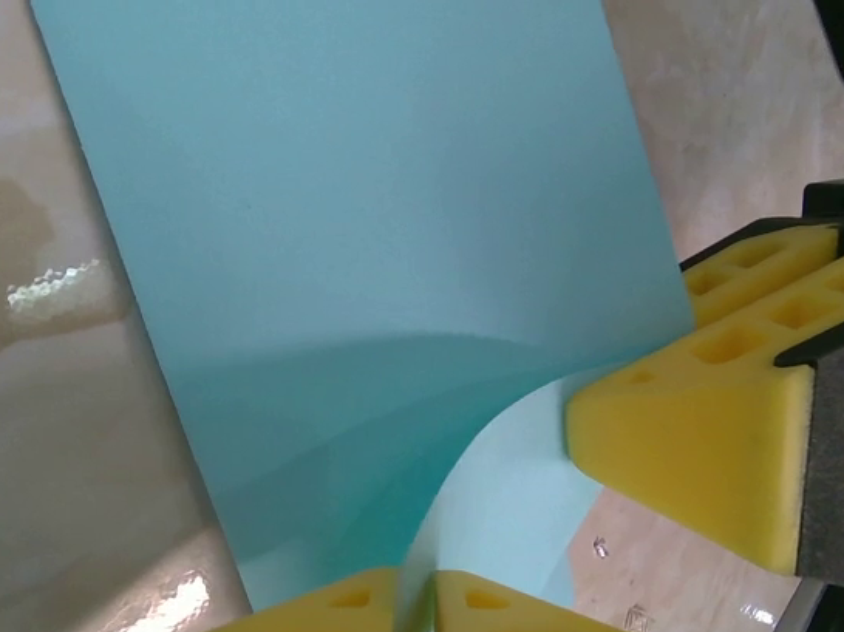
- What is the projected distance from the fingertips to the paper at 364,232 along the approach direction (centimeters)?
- 3.7 centimeters
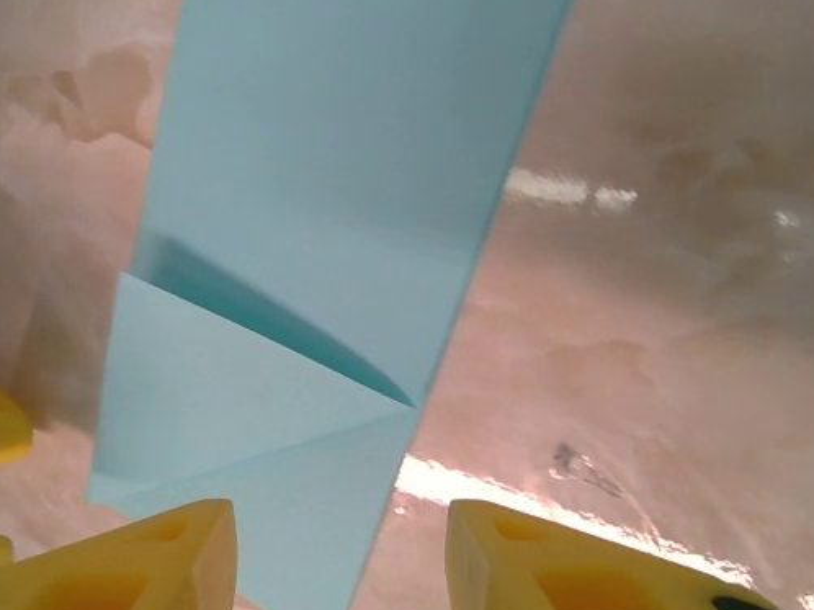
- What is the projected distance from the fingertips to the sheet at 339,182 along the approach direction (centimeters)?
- 8.4 centimeters
